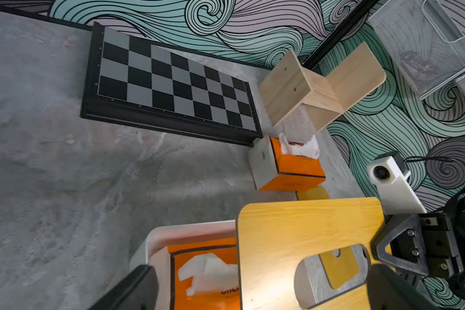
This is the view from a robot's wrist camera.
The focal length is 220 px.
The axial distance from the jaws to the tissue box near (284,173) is 29.7 centimeters.
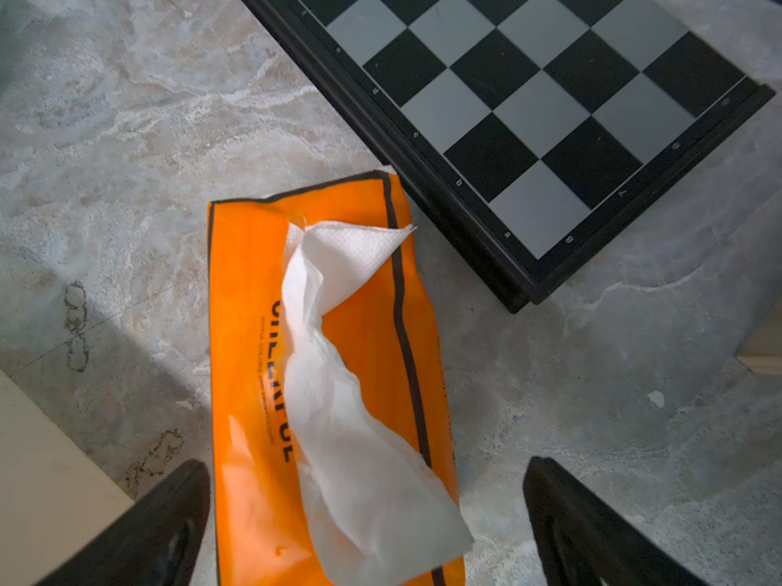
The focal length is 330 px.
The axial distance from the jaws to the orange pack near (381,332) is 4.5 centimeters.
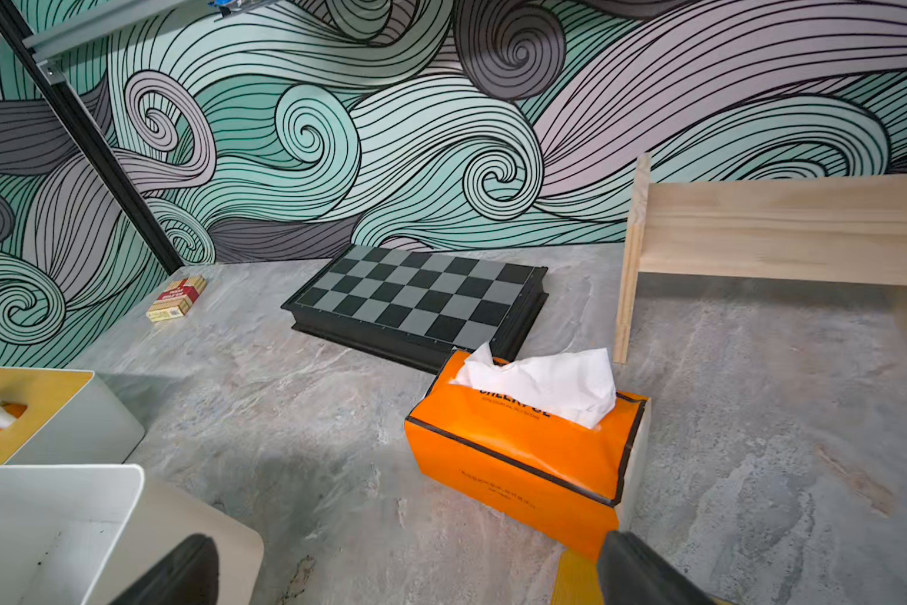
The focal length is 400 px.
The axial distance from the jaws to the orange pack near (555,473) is 11.7 centimeters.
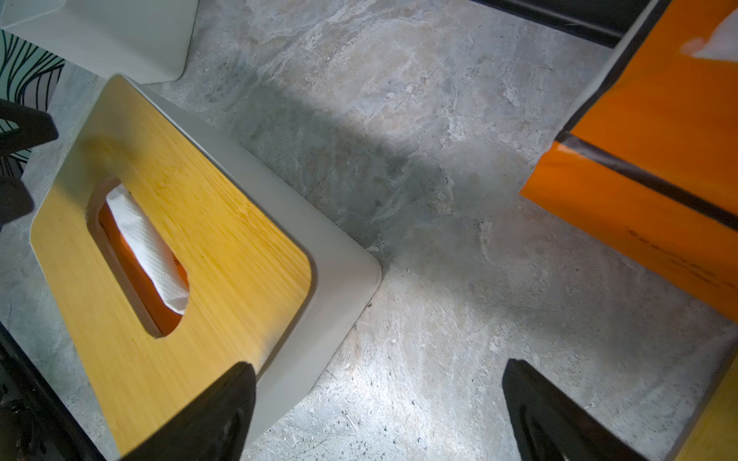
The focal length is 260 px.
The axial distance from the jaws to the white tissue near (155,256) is 5.5 centimeters.
